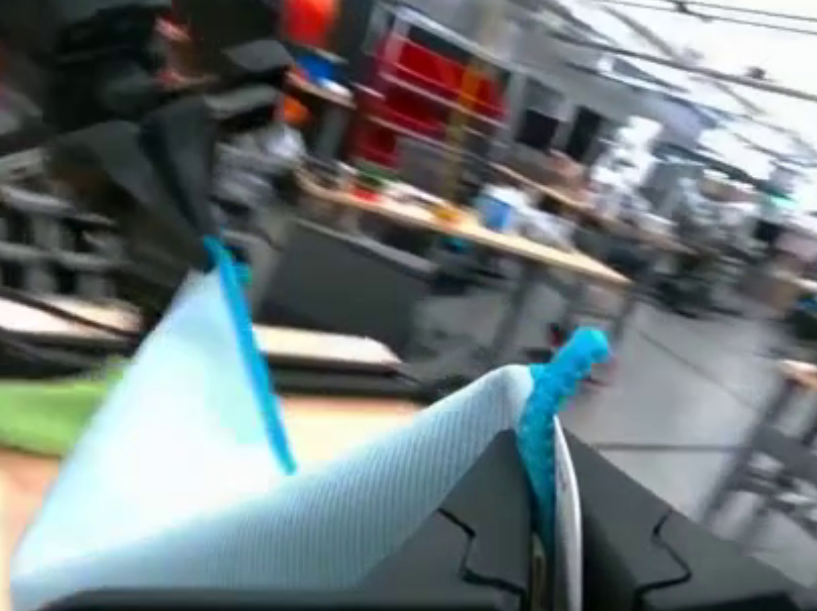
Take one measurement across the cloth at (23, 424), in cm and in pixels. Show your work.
True size ≈ 5.8 cm
Edges: (18, 382), (26, 450)
Size in the image = √((26 − 18)² + (450 − 382)²) = 68 px
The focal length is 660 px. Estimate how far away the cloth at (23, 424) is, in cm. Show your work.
Depth = focal length × true size ÷ size in the image = 660 × 5.8 ÷ 68 = 56.3 cm
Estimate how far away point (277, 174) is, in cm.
235.4
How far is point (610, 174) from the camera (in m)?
3.73
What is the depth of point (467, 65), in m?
4.86
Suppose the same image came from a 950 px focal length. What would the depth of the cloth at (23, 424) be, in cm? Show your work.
Depth = focal length × true size ÷ size in the image = 950 × 5.8 ÷ 68 = 81.0 cm
